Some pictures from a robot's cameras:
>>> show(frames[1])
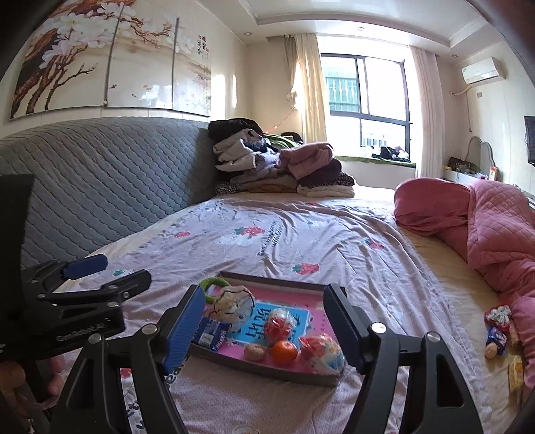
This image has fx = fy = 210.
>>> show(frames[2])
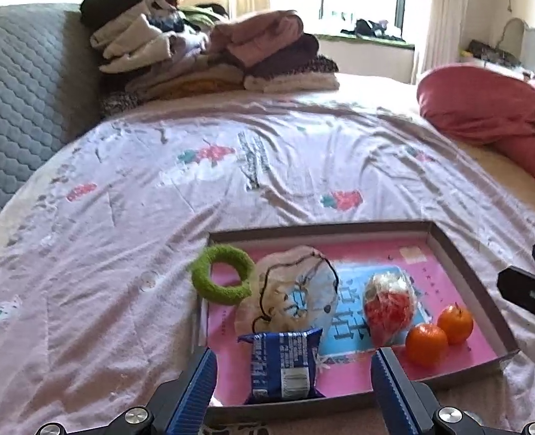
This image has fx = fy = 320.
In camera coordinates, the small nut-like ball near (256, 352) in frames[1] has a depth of 0.28m.
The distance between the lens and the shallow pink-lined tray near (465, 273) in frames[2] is 0.32m.
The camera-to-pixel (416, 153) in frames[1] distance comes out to 2.31m.
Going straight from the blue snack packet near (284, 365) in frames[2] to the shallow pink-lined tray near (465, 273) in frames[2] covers 0.25m.
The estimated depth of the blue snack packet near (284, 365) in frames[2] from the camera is 0.22m.
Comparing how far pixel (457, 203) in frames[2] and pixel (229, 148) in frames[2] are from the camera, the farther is pixel (229, 148) in frames[2].
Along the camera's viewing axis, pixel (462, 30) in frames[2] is 2.33m out.
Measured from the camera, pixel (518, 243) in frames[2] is 0.39m away.
